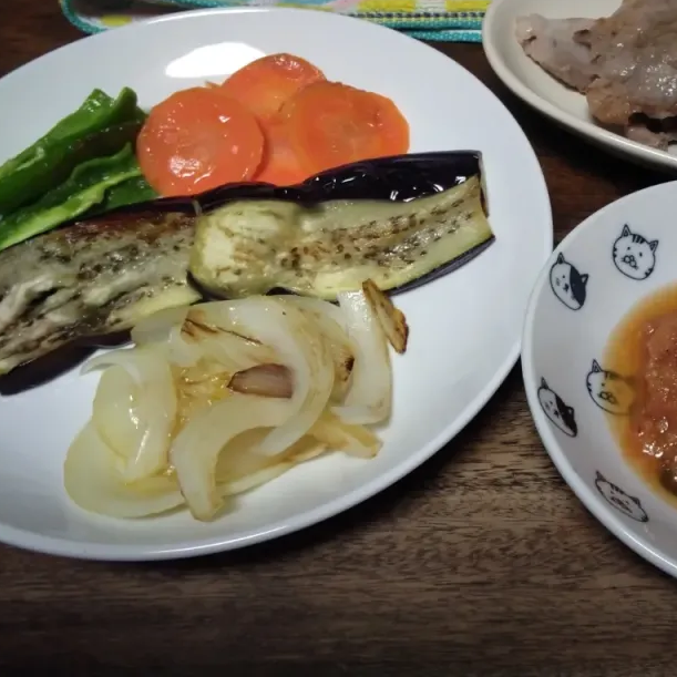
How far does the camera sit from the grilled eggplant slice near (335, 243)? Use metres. Close to 0.400 m.
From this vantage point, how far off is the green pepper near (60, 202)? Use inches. Somewhere near 16.5 in.
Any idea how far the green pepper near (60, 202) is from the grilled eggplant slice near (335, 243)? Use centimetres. approx 11.3 cm
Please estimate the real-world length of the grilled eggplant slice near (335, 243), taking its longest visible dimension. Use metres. That's around 0.111 m.
